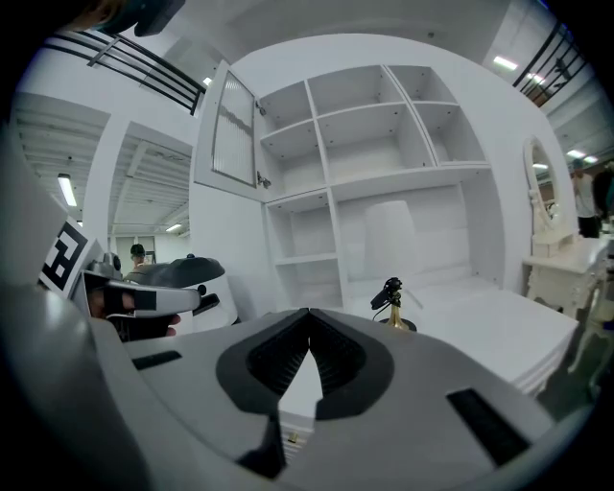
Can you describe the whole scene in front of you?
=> You are facing a white cabinet unit with several compartments and a white surface below, where a lamp with a white shade stands. Another gripper-like device is on the left, and a white vanity table with an oval mirror is on the right. The room is bright with white walls, ceiling lights and black railings higher up, and there are people in the background.
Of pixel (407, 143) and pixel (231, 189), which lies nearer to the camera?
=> Pixel (231, 189)
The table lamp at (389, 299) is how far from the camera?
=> 34 cm
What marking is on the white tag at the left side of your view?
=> It has a black-and-white square pattern, like a fiducial marker.
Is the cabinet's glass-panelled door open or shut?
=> It is open.
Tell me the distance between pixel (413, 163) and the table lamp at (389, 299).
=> 58 cm
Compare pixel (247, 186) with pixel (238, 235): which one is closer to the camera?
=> Pixel (247, 186)
